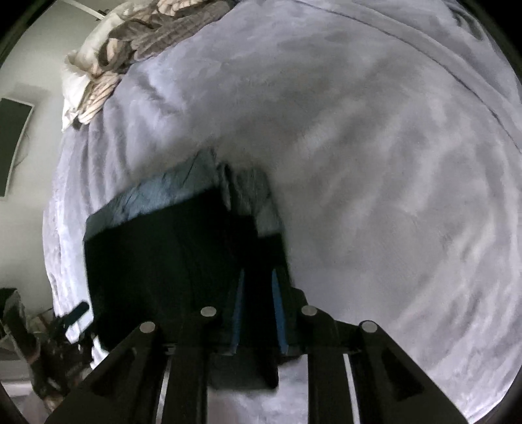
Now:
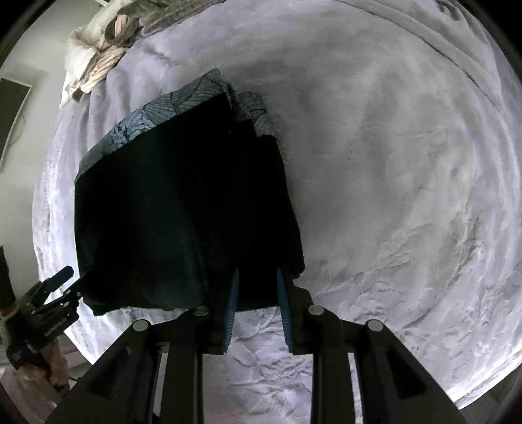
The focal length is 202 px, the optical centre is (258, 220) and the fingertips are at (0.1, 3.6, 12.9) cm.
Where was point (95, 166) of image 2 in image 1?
[98, 235]
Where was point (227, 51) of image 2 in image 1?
[222, 100]
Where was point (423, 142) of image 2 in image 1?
[439, 224]
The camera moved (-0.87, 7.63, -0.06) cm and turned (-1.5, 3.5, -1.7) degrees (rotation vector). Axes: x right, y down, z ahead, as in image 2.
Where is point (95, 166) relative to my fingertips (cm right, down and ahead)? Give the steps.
Match in image 1: (98, 235)
Lens distortion: too large to triangulate
Depth ≈ 18.8 cm
Right of the camera ≈ -20.8 cm
Down from the camera ≈ -6.9 cm
Offset = (right, down, depth) − fingertips = (-20.8, -6.9, 18.8) − (0.1, 3.6, 12.9) = (-20.9, -10.5, 5.9) cm
Between the fingers? no
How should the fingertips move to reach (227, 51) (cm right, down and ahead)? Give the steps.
Match in image 1: (222, 100)
Lens distortion: too large to triangulate
Depth ≈ 19.0 cm
Right of the camera ≈ -3.9 cm
Down from the camera ≈ -21.9 cm
Offset = (right, down, depth) − fingertips = (-3.9, -21.9, 19.0) − (0.1, 3.6, 12.9) = (-4.0, -25.5, 6.1) cm
Between the fingers? no
